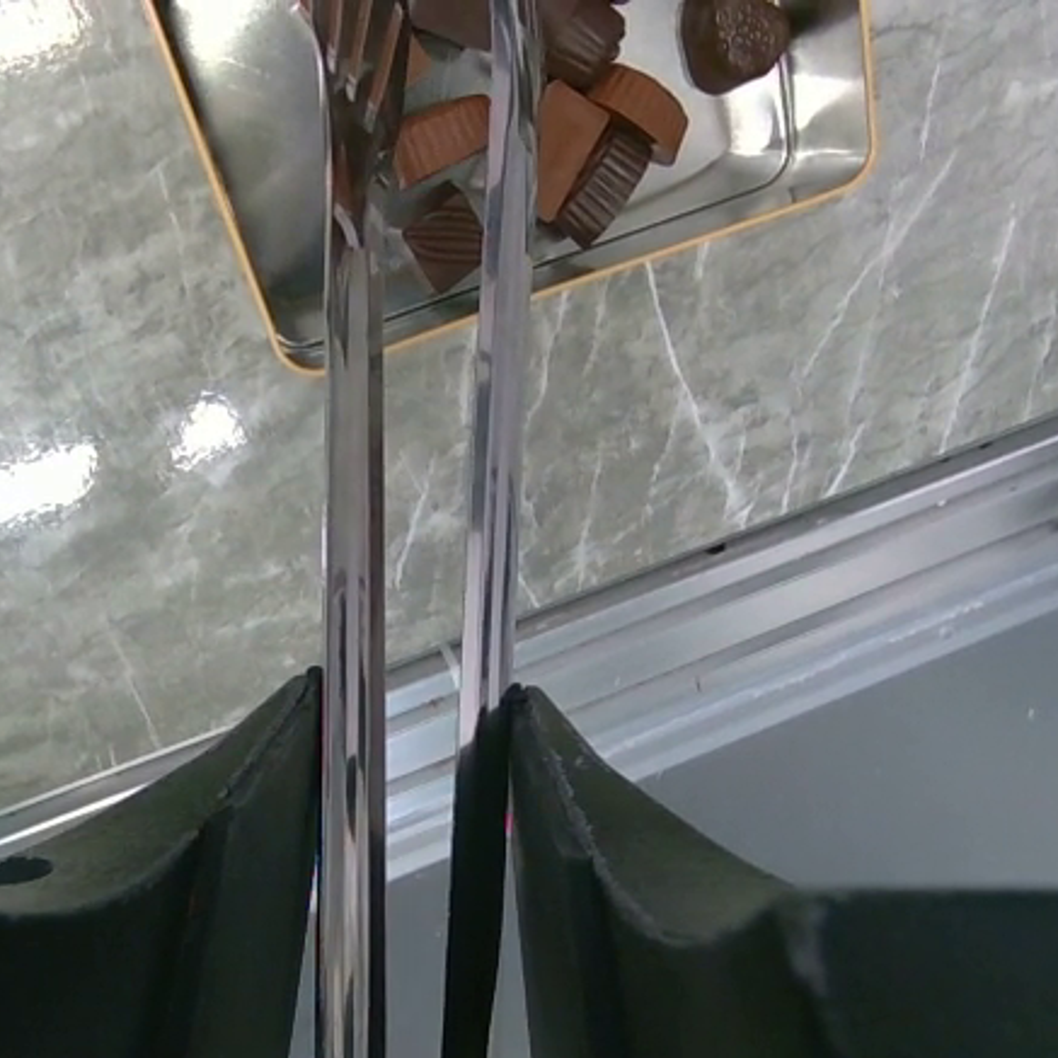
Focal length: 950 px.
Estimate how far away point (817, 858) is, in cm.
47.1
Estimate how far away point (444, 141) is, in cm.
27.3
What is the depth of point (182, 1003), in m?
0.07
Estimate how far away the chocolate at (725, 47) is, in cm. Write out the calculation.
Actual span ≈ 3.2 cm
Endpoints: (683, 47), (788, 47)
Span in pixels = 788 − 683 = 105 px
Depth = focal length × actual span ÷ span in pixels = 950 × 3.2 ÷ 105 = 29.0 cm
